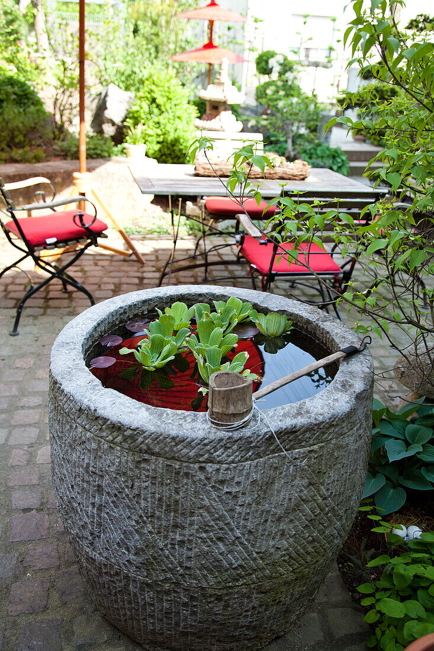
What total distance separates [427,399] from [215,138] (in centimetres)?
326

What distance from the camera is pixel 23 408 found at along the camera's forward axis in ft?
9.54

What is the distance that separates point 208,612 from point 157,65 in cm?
985

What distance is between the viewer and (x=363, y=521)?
86.3 inches

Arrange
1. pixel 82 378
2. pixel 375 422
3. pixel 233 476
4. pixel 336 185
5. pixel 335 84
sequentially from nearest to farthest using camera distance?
pixel 233 476
pixel 82 378
pixel 375 422
pixel 336 185
pixel 335 84

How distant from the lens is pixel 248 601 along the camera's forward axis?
1.46m

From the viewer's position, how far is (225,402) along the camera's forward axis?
1253mm

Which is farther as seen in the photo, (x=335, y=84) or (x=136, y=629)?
(x=335, y=84)

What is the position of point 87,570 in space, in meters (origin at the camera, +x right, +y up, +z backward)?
(-0.41, -0.79, -1.58)

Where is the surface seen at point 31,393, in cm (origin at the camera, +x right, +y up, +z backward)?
(-115, -42, -305)

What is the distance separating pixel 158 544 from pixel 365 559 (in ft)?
3.41

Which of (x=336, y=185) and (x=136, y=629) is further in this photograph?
(x=336, y=185)

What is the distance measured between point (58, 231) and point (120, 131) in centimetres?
487

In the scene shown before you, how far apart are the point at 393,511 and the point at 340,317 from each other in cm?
188

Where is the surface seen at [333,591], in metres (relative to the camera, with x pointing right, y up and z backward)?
(0.45, -1.04, -1.92)

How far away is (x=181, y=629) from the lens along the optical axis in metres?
1.53

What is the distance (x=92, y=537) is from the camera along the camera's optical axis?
57.5 inches

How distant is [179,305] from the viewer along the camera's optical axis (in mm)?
1987

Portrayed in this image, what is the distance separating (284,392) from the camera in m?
1.76

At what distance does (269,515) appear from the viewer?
133 cm

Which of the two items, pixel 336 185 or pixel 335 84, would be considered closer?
pixel 336 185

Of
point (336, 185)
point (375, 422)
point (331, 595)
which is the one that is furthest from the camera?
point (336, 185)

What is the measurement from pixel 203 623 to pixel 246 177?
1.43 meters
